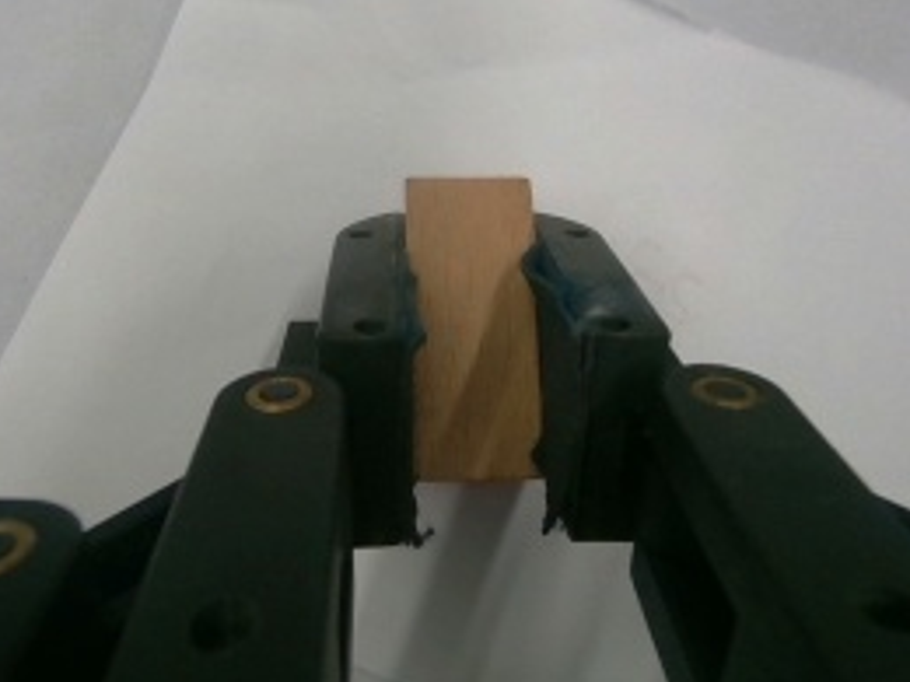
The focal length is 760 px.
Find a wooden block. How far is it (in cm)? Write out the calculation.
Location: (477, 396)
Endpoints: (469, 178), (477, 482)
Size in pixels = sqrt((477 - 469)^2 + (482 - 178)^2) = 304 px
Actual size ≈ 3.8 cm
Distance from the camera = focal length * actual size / size in pixels = 760 * 3.8 / 304 = 9.5 cm
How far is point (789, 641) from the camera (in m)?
0.054
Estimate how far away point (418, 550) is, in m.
0.104
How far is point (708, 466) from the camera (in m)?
0.067
